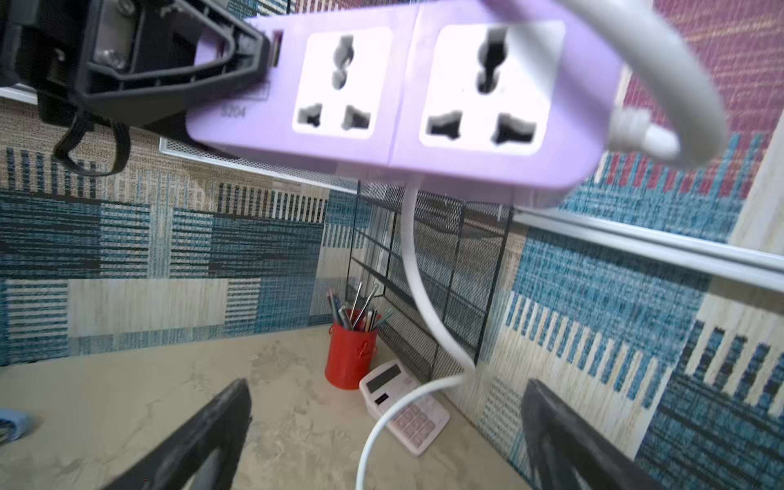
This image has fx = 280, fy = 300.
Q: Should a person facing the camera turn left to look at the purple power strip? Return JSON.
A: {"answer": "yes"}
Q: Suppose a camera move to centre the purple power strip is too large. Which side of centre will the purple power strip end up on, left or right? Return JSON.
A: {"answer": "left"}
